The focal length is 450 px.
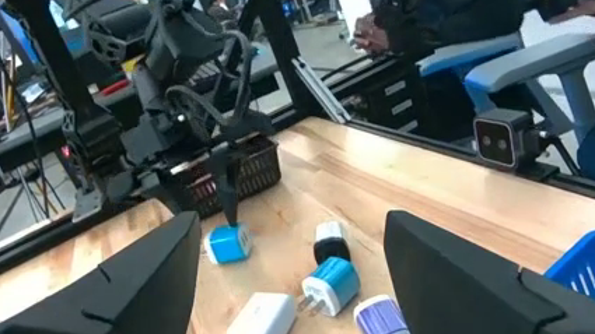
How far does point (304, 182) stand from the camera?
0.578 m

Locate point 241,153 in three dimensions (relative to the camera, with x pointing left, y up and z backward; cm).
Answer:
(6.0, 1.5, -47.4)

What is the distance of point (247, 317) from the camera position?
34.8cm

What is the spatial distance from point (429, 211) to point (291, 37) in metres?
0.442

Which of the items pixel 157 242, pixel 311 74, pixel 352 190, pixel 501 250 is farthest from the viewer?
pixel 311 74

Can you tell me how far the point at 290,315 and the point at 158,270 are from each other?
0.961 feet

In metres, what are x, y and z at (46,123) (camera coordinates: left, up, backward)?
(0.568, 0.097, -0.970)

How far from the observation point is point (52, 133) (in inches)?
37.40

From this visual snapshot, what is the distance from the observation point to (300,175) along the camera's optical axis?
1.971ft

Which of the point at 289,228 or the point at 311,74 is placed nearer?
the point at 289,228

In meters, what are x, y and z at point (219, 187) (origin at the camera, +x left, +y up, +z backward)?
(0.082, -0.021, -0.461)

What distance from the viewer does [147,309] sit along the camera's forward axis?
6.8cm

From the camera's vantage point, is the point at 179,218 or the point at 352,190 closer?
the point at 179,218

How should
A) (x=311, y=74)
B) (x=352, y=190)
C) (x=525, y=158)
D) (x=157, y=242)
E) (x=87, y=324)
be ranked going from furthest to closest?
(x=311, y=74) > (x=352, y=190) > (x=525, y=158) > (x=157, y=242) > (x=87, y=324)

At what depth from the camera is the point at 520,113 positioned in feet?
1.371

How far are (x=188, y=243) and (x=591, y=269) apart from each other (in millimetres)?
249

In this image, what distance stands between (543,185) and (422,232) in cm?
36.4

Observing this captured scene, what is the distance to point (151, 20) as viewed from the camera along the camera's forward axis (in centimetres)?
46.1

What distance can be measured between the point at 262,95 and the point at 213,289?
0.674 m

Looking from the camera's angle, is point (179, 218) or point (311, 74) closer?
point (179, 218)

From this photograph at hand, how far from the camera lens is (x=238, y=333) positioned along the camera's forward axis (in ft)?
1.104

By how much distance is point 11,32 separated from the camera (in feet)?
2.889

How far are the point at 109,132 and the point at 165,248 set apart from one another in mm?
659
